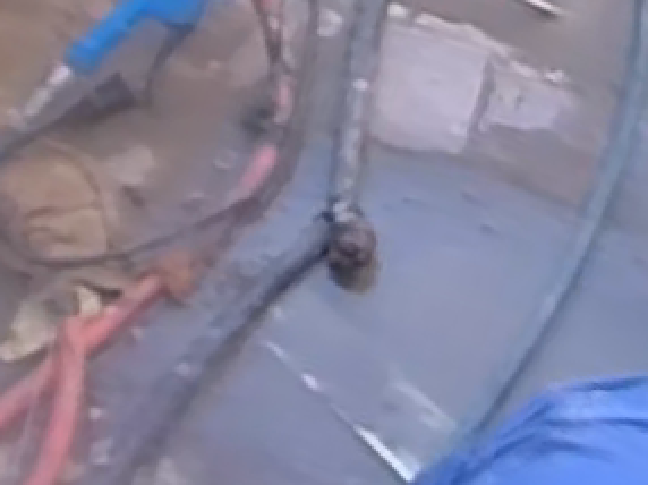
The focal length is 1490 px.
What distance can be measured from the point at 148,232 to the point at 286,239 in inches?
4.10

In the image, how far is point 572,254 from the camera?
1127 mm

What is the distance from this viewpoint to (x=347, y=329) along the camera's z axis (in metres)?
1.135

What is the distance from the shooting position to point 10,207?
1.134m

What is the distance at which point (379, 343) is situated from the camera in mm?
1129

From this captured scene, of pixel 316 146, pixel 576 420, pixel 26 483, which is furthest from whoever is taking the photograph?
pixel 316 146

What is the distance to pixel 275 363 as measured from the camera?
1124 mm

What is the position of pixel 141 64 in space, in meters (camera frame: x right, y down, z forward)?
(-0.137, -0.135, 1.165)

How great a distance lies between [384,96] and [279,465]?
1.002 ft

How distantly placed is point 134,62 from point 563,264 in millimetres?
361

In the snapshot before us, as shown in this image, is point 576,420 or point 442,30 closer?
point 576,420

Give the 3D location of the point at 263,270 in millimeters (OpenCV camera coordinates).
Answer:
(-45, 22, 1150)

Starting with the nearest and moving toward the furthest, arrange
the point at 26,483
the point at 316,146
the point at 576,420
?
1. the point at 576,420
2. the point at 26,483
3. the point at 316,146

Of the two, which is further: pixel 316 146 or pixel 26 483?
pixel 316 146

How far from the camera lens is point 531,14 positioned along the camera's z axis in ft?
4.007

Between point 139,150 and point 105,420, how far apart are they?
0.214m

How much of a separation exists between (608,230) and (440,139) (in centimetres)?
15.2

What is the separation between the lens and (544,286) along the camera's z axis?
112.1 cm

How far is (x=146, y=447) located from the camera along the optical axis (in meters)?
1.091

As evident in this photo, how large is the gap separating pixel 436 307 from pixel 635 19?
0.953 feet

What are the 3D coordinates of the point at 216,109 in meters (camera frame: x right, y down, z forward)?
(-0.083, -0.103, 1.182)

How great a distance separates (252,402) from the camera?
1.111 m
